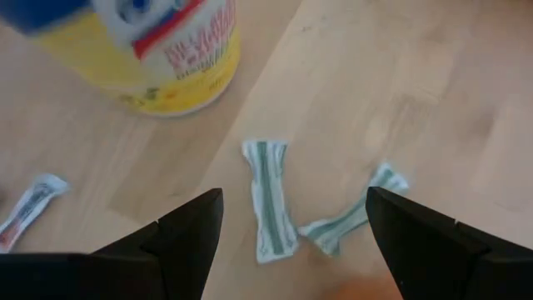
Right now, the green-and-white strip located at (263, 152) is 94 mm from the gripper tips.
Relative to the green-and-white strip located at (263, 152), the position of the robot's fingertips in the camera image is lower.
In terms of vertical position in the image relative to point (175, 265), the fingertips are further up.
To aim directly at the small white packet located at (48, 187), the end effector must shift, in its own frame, down.
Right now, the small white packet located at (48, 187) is 179 mm from the gripper tips.
